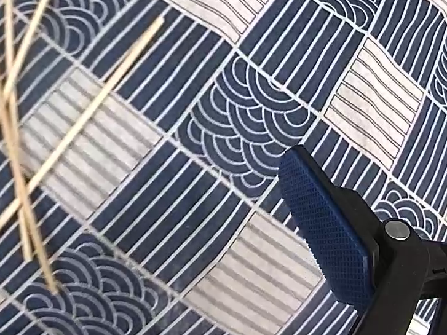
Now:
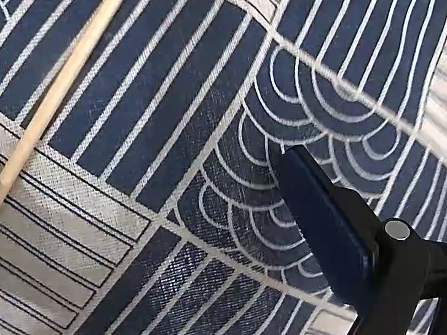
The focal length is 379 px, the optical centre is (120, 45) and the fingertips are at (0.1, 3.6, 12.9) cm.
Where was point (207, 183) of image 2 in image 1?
[193, 119]
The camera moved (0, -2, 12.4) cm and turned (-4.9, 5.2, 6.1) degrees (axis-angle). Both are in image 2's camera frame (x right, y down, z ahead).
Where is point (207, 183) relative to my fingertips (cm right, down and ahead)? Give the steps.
In image 1: (193, 119)
Lens distortion: large, but it has little effect on this depth
With the camera's turn undone = (193, 119) rotated by (4.9, -5.2, -6.1) degrees = (163, 79)
Disparity in y = 79 - 183 = -104 px
Pixels from centre = 79 - 45 = 34 px
Depth = (focal length * move down - pixels from centre * move ahead) / disparity = (379 * (-2) - 34 * 12.4) / (-104) = (-758 - 421.6) / (-104) = -1179.6 / (-104) = 11.3 cm
Right of the camera ≈ 2.8 cm
Down from the camera ≈ 4.4 cm
Offset = (right, down, depth) - fingertips = (2.8, 4.4, 11.3) - (0.1, 3.6, 12.9) = (2.7, 0.8, -1.6) cm
Would closing now pinch that exact spot? maybe
